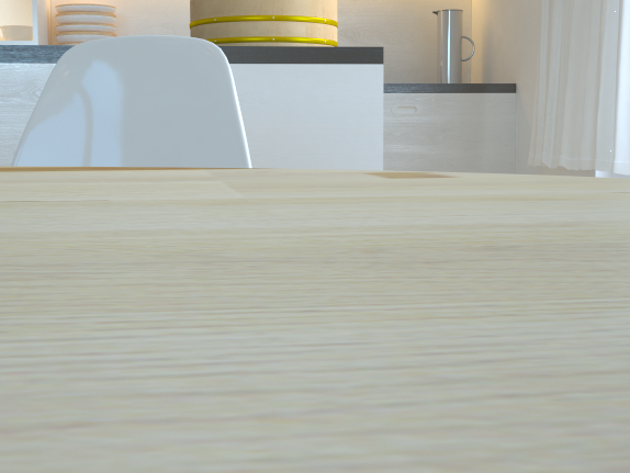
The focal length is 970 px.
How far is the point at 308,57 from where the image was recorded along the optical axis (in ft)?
7.28

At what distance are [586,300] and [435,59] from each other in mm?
4626

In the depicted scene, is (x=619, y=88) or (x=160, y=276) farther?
(x=619, y=88)

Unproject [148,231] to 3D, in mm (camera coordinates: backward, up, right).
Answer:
(-340, 2, -59)

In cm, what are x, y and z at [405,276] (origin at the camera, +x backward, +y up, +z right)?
(-24, -1, 2)

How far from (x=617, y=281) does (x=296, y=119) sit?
6.64 feet

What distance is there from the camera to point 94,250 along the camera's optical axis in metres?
0.29

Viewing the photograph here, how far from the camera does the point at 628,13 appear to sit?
121 inches

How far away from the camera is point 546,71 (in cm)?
371

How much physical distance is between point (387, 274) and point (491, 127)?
13.3 feet

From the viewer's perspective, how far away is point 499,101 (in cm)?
418

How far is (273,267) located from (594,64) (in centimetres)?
317

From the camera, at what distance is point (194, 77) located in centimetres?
139

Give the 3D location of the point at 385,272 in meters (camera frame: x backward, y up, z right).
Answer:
(-0.24, -0.01, 0.02)

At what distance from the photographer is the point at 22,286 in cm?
22

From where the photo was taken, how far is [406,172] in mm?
777

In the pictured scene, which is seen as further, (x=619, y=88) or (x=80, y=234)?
(x=619, y=88)

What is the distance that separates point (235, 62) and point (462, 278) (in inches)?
79.2

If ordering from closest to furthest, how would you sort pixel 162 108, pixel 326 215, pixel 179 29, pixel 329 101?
pixel 326 215, pixel 162 108, pixel 329 101, pixel 179 29

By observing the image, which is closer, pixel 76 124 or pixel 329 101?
pixel 76 124

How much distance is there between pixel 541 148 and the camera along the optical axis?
374cm

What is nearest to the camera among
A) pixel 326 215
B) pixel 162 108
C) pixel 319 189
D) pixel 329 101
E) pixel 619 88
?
pixel 326 215

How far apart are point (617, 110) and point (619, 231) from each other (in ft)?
9.56
